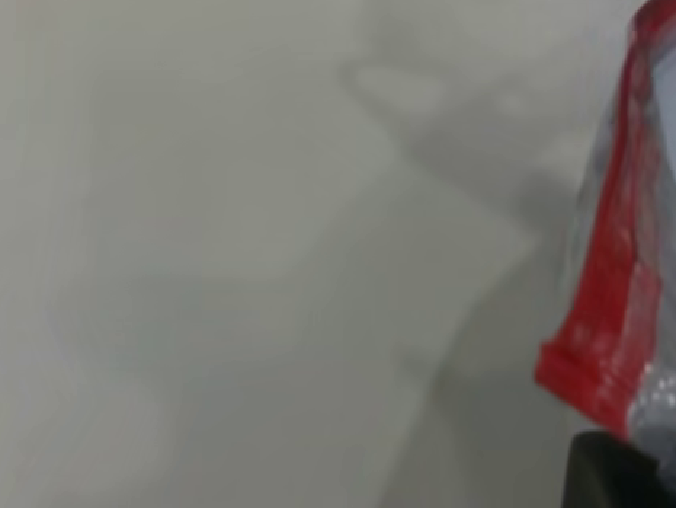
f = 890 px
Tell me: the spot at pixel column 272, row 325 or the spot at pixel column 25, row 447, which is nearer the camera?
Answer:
The spot at pixel column 25, row 447 is closest.
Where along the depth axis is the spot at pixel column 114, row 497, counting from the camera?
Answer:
Roughly 0.25 meters from the viewpoint.
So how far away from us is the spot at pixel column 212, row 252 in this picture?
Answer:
The spot at pixel column 212, row 252 sits about 0.31 meters away.
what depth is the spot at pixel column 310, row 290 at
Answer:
Roughly 0.31 meters.
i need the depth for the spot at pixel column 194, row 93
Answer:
Somewhere near 0.36 meters.
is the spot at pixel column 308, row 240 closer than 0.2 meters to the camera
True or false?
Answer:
false
